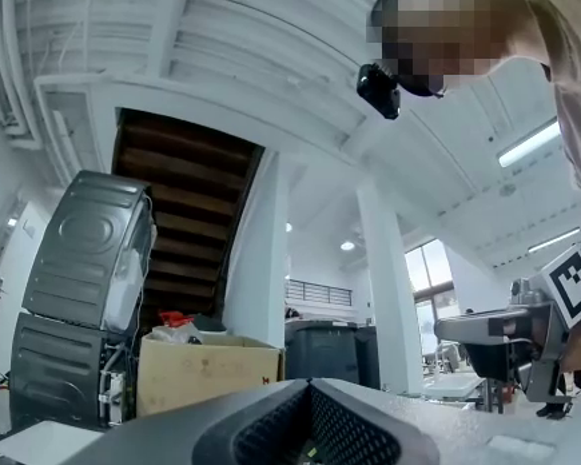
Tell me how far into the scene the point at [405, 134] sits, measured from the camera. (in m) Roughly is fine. 1.7 metres
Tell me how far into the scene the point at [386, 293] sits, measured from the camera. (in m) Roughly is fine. 1.4 metres
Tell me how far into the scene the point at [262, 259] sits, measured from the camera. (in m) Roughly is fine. 1.4 metres
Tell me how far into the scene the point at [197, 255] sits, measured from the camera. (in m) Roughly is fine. 2.2 metres
